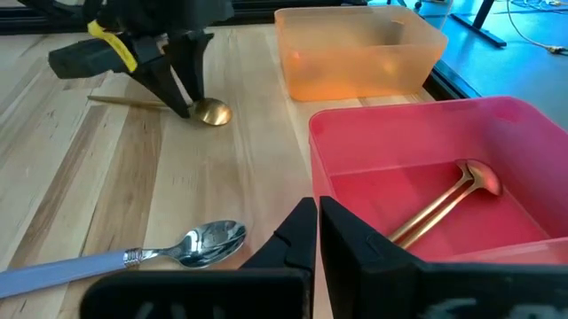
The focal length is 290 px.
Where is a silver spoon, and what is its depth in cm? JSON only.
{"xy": [211, 240], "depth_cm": 20.0}
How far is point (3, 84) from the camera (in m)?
0.356
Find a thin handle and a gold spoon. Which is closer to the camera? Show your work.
Thin handle: at (24, 279), depth ≈ 18.7 cm
Gold spoon: at (485, 180), depth ≈ 24.2 cm
Compare the depths: 18.7 < 24.2
Answer: thin handle
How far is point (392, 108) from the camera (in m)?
0.232
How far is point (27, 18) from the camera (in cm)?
45.8
